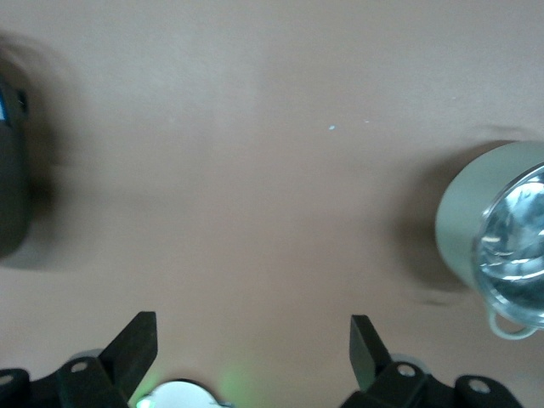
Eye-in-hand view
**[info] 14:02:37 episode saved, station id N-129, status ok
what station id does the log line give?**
the log line gives the station id as N-129.

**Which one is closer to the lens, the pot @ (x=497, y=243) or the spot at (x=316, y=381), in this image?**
Between the pot @ (x=497, y=243) and the spot at (x=316, y=381), the lens is nearest to the pot @ (x=497, y=243).

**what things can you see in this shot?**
there's a pale green metal container with a shiny inside, a dark object at the left edge, black gripper fingers and a white rounded thing at the bottom.

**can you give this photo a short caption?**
gripper view over a plain surface

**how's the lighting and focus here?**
the light is soft and a bit dim with blurry shadows, and the picture looks slightly soft.

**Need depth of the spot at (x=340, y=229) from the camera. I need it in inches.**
The z-distance from the camera to the spot at (x=340, y=229) is 22.4 in.

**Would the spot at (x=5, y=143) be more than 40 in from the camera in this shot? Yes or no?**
No

